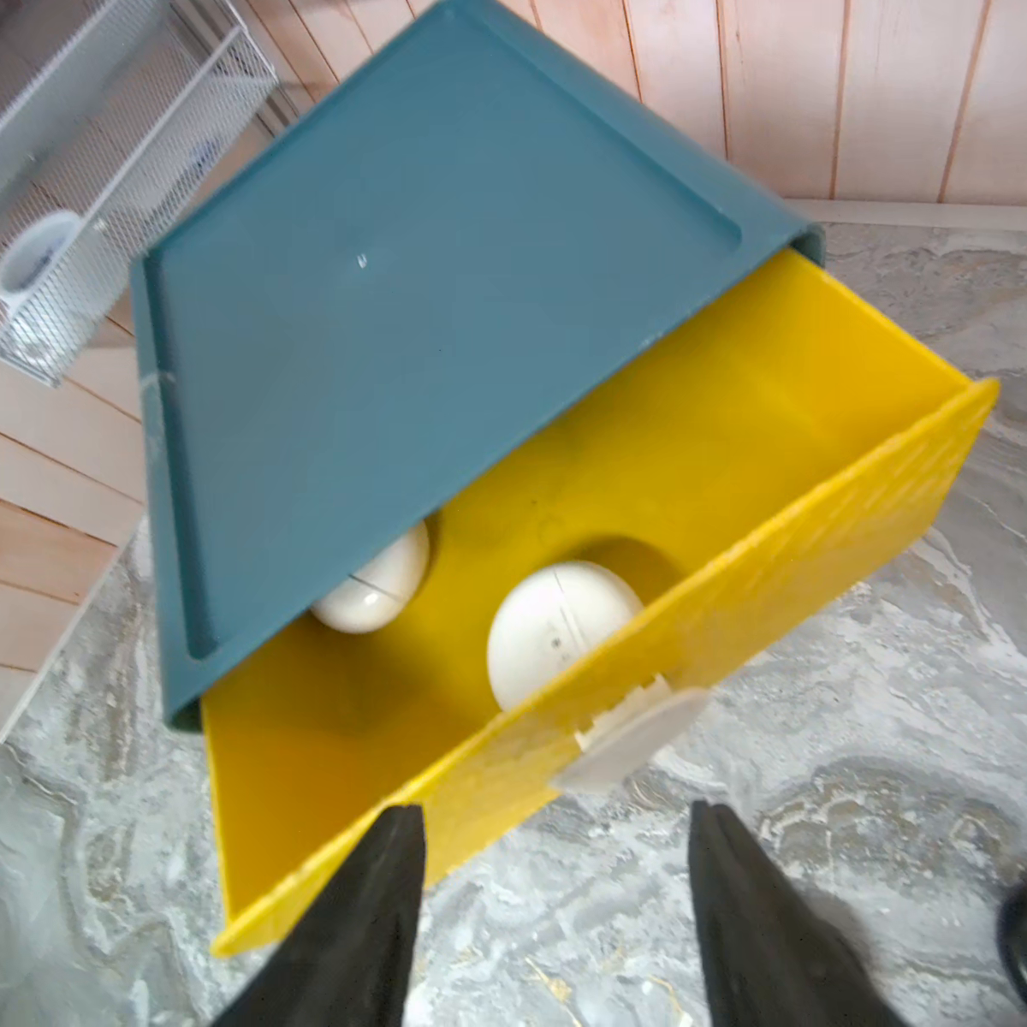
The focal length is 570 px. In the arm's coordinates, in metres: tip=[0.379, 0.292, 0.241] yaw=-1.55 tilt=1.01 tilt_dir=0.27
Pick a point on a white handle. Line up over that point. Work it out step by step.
White handle: pixel (631, 742)
Where the gripper would land: (734, 839)
Offset right in the image ≈ 0.000 m
Offset up in the image ≈ 0.019 m
Image right, in the arm's axes = (cos(yaw), sin(yaw)) = (cos(-1.55), sin(-1.55)) = (0.021, -1.000)
Image up, in the arm's axes = (-sin(yaw), cos(yaw)) = (1.000, 0.021)
Move = offset right × image right + offset up × image up = 0.000 × (0.021, -1.000) + 0.019 × (1.000, 0.021) = (0.019, 0.000) m
Target = tip + move = (0.379, 0.292) + (0.019, 0.000) = (0.398, 0.292) m
Distance to move = √(0.019² + 0.000²) = 0.019 m
Lined up to begin with (within 0.02 m)? 0.019 < 0.02, so yes
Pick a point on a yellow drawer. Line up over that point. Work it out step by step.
Yellow drawer: pixel (837, 532)
Where the gripper would land: (734, 839)
Offset right in the image ≈ 0.053 m
Offset up in the image ≈ 0.053 m
Image right, in the arm's axes = (cos(yaw), sin(yaw)) = (cos(-1.55), sin(-1.55)) = (0.021, -1.000)
Image up, in the arm's axes = (-sin(yaw), cos(yaw)) = (1.000, 0.021)
Move = offset right × image right + offset up × image up = 0.053 × (0.021, -1.000) + 0.053 × (1.000, 0.021) = (0.054, -0.052) m
Target = tip + move = (0.379, 0.292) + (0.054, -0.052) = (0.433, 0.240) m
Distance to move = √(0.054² + (-0.052)²) = 0.075 m
Lined up to begin with (within 0.02 m)? 0.075 ≥ 0.02, so no
